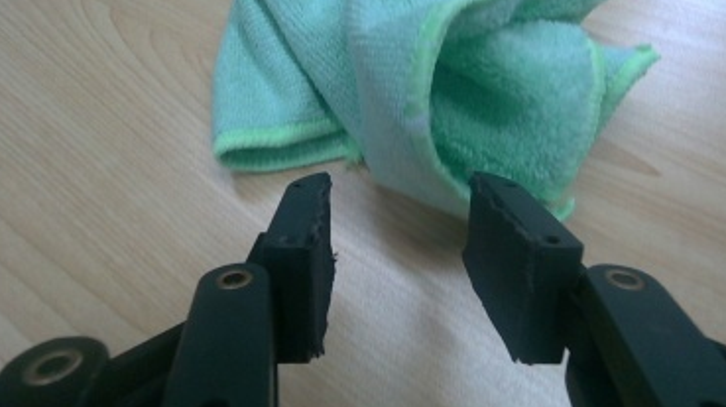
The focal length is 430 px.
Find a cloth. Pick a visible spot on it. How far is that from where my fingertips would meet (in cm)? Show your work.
Where the fingertips would meet: pixel (397, 207), depth ≈ 11.2 cm
Cloth: pixel (459, 73), depth ≈ 15.1 cm
Forward = object depth - fingertip depth = 15.1 - 11.2 = 3.9 cm
Right of the fingertips ≈ 2.5 cm
Down from the fingertips ≈ -4.5 cm
Total distance = sqrt(forward^2 + right^2 + down^2) = sqrt(3.9^2 + 2.5^2 + (-4.5)^2) = 6.5 cm
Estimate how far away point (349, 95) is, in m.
0.150
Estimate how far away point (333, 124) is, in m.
0.166
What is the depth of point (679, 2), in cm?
21.0
